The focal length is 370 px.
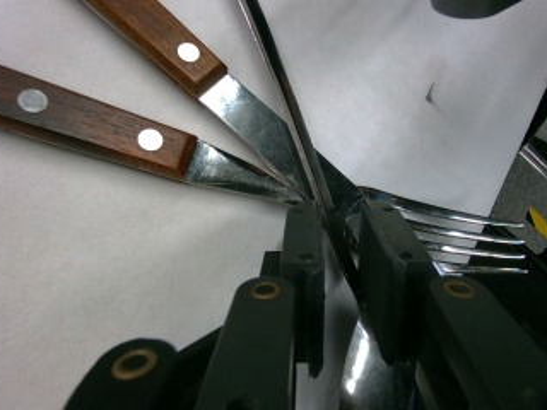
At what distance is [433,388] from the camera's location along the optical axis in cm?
6.3

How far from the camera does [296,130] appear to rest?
0.113 metres

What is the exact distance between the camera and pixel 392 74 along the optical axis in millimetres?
138

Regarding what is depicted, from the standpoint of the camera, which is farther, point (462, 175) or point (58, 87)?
point (462, 175)

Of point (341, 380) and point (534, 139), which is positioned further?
point (534, 139)

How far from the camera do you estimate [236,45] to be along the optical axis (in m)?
0.122

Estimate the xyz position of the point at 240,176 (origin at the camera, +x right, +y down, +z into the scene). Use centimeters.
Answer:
(-0.9, -0.8, 10.5)

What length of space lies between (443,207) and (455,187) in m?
0.014

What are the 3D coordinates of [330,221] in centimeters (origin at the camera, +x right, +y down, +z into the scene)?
(1.5, 0.4, 9.7)

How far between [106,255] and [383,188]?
0.282 ft

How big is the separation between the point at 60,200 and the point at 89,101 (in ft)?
0.085

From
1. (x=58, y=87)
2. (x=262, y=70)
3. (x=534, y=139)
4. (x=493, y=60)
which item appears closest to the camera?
(x=58, y=87)

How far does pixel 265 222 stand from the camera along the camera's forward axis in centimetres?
11.1

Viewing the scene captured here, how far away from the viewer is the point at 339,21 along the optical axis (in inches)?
5.39

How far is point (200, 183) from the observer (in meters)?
0.102

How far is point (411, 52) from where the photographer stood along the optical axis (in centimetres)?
14.3

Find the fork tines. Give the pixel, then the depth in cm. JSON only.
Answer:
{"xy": [460, 238], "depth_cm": 11.3}

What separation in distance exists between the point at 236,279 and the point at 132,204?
0.113 feet
